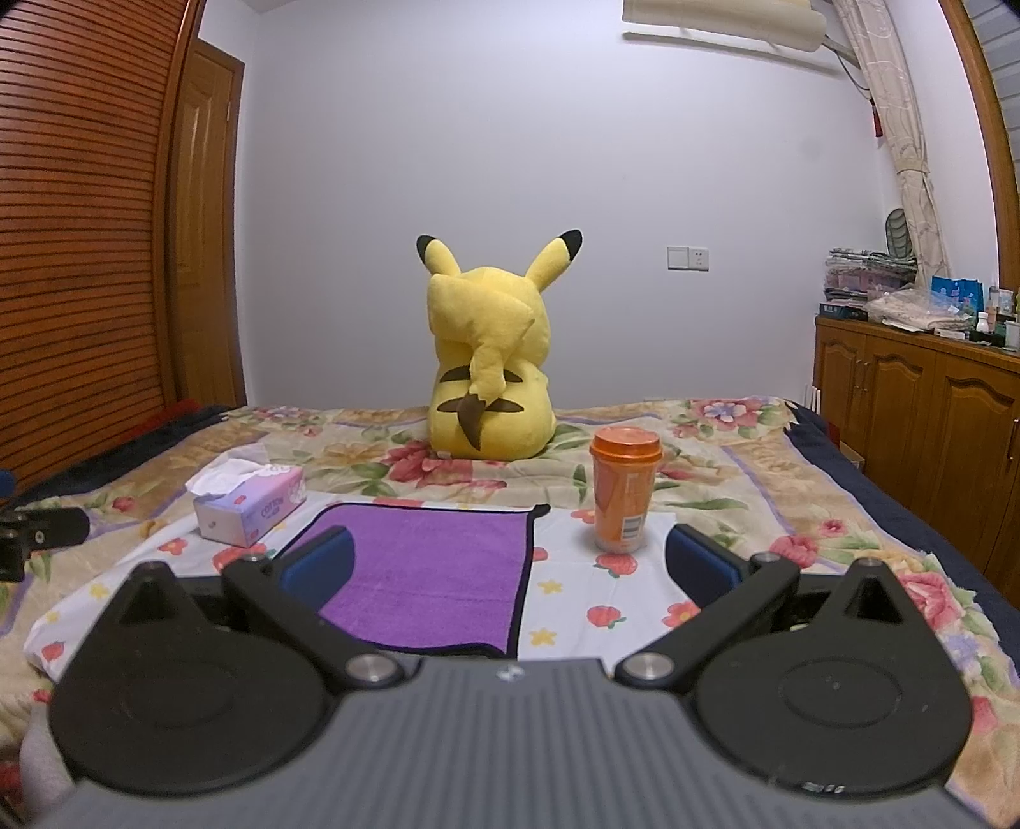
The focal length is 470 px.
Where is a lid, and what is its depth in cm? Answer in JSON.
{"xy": [627, 442], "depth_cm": 48.7}
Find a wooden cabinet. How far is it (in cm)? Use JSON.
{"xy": [918, 409], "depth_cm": 100.9}
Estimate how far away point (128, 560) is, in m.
0.433
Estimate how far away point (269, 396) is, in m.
2.000
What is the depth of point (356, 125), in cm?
163.6
